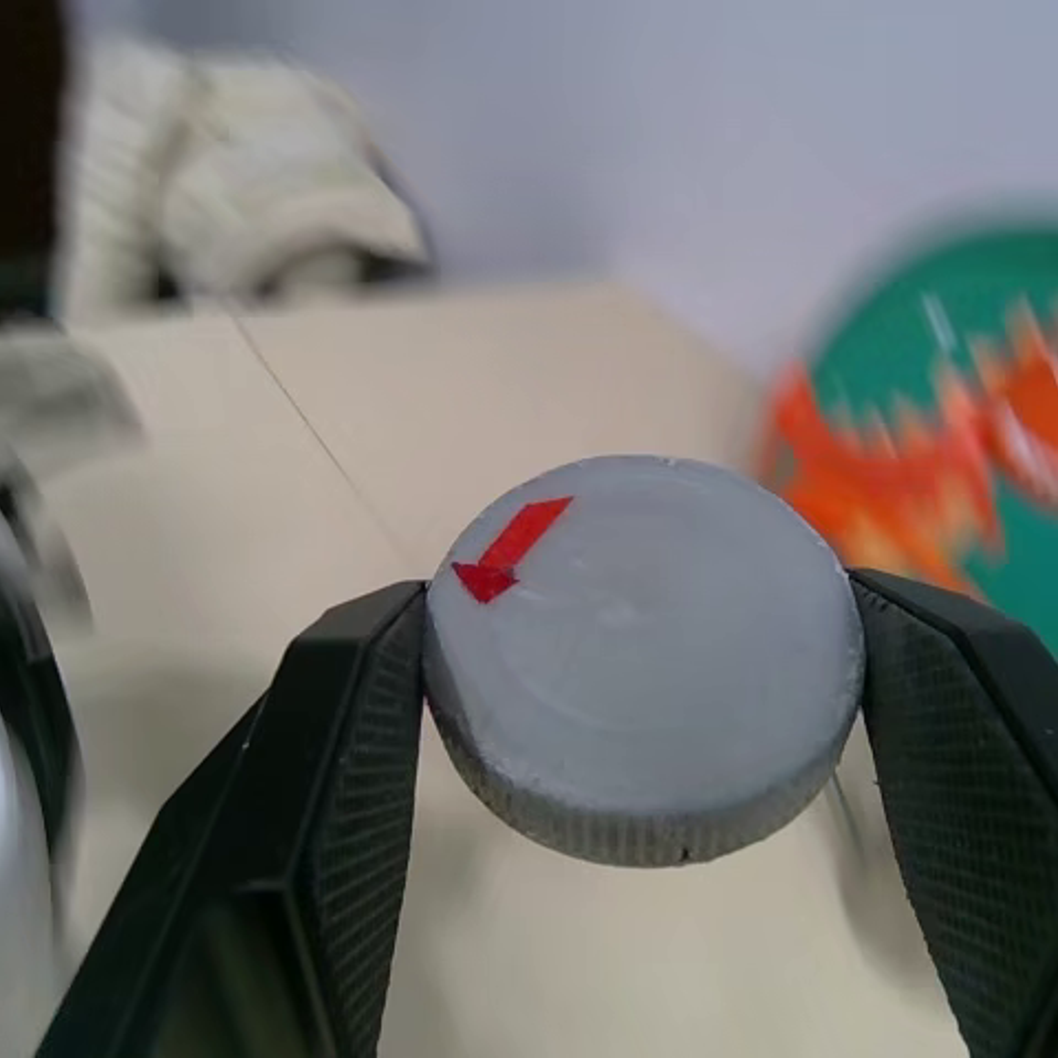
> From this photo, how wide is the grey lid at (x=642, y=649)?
around 4.7 centimetres
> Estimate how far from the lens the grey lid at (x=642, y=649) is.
around 9.1 centimetres
